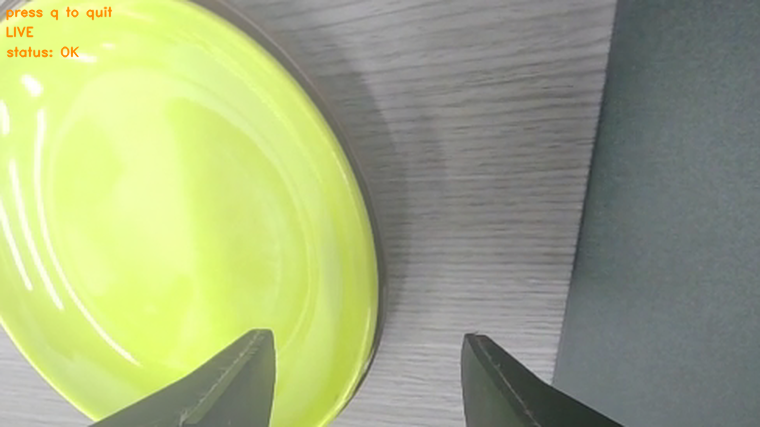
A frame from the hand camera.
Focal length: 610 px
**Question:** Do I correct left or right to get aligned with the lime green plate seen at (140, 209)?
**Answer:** left

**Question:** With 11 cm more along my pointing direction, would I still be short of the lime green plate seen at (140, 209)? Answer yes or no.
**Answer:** no

